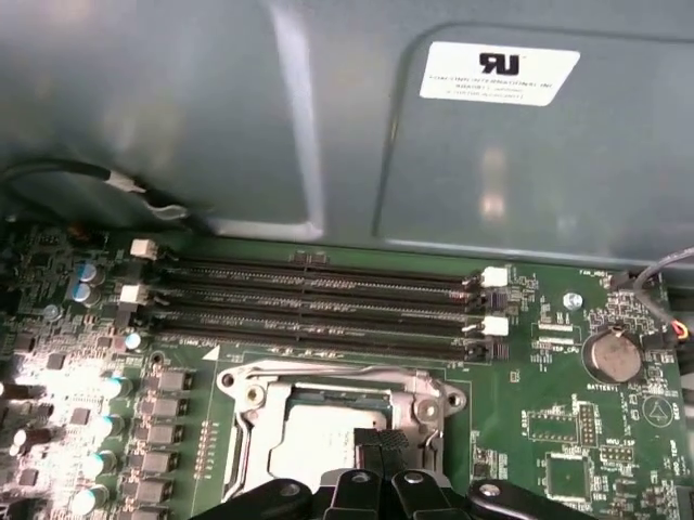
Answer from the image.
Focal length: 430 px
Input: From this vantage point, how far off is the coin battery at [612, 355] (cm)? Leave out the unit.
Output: 17.7
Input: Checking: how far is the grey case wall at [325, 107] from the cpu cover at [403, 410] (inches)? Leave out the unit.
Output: 4.6
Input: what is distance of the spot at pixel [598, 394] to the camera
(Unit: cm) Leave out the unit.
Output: 17.8
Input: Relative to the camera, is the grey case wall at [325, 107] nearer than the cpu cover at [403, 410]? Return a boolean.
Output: true
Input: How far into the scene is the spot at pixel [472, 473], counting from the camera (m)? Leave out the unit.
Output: 0.169
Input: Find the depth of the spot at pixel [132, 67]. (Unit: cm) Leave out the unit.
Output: 10.4
